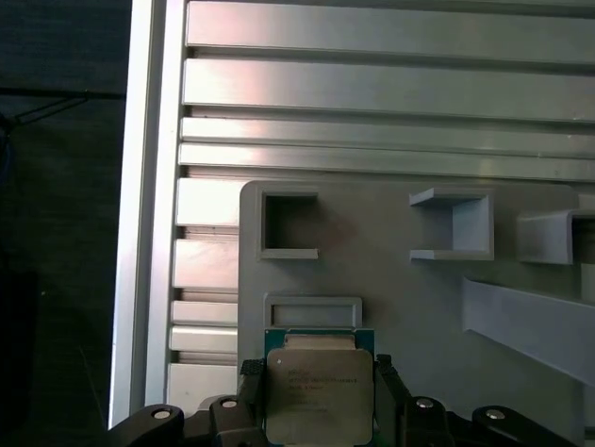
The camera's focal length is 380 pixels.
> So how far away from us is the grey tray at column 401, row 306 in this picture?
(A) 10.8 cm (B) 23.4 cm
(B)
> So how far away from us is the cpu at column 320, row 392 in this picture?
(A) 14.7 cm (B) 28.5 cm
(A)
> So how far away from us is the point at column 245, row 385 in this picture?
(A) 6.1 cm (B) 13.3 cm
(B)
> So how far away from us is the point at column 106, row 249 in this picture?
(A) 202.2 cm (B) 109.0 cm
(B)
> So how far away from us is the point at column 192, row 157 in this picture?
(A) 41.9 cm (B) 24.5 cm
(B)
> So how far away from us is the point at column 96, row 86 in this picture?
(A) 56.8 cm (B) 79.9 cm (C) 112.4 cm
(C)
